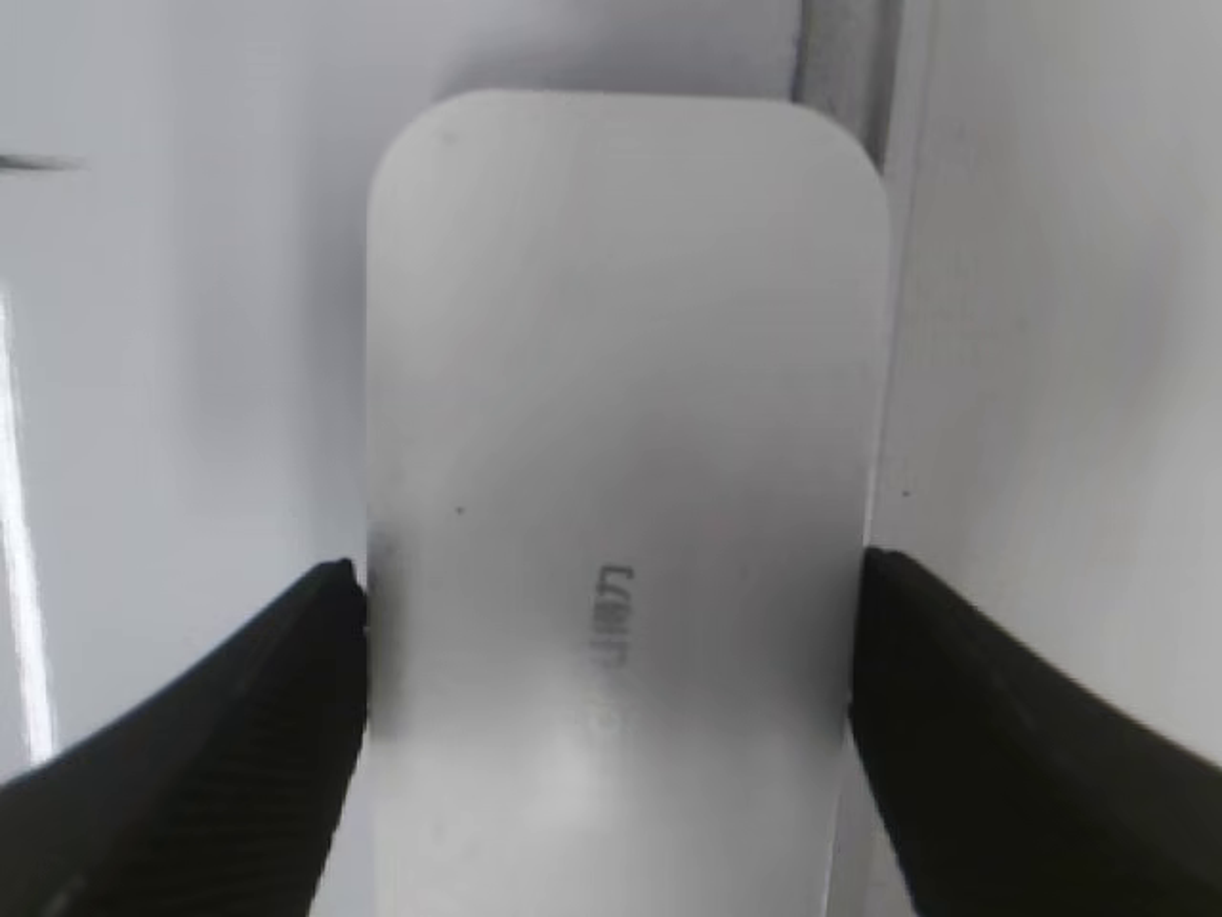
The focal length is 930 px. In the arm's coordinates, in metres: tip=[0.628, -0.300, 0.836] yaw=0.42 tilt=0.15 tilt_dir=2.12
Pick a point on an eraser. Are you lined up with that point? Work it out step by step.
Eraser: pixel (621, 497)
Spot straight below the gripper: (606, 620)
Error right in the picture ≈ 0.002 m
Error up in the picture ≈ 0.020 m
Picture right, in the arm's axes = (cos(yaw), sin(yaw)) = (cos(0.42), sin(0.42)) = (0.913, 0.408)
Picture up, in the arm's axes = (-sin(yaw), cos(yaw)) = (-0.408, 0.913)
Move = error right × picture right + error up × picture up = 0.002 × (0.913, 0.408) + 0.020 × (-0.408, 0.913) = (-0.006, 0.019) m
New position = tip + move = (0.628, -0.300) + (-0.006, 0.019) = (0.622, -0.281) m
Distance to move = √((-0.006)² + 0.019²) = 0.01992 m
Lined up (within 0.02 m)? 0.01992 < 0.02, so yes
